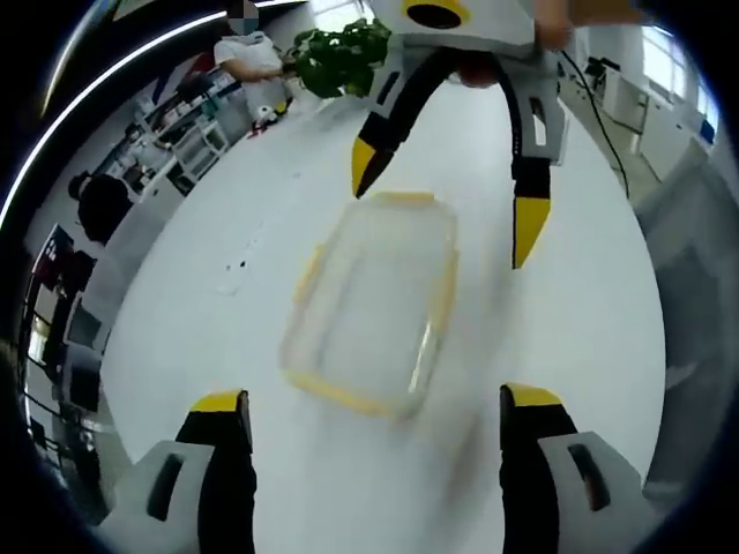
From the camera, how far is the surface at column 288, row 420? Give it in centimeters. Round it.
The depth is 20 cm.
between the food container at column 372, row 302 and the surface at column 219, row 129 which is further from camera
I'd go with the surface at column 219, row 129.
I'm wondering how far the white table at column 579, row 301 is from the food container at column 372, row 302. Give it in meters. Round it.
They're about 0.22 m apart.
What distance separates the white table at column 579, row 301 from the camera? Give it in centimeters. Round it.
I'd estimate 19 cm.
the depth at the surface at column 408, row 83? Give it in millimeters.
122 mm or so.
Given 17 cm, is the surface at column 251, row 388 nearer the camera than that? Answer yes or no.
no
